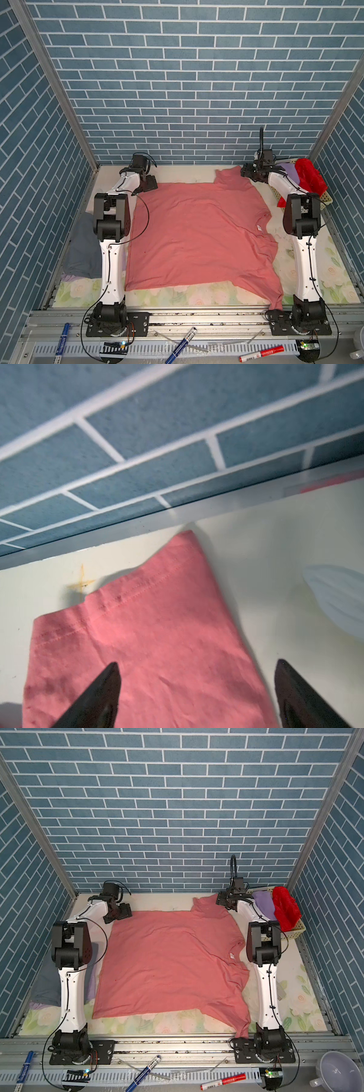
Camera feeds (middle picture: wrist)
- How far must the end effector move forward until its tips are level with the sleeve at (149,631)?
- 5.4 cm
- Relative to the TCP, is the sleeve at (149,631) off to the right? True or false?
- false
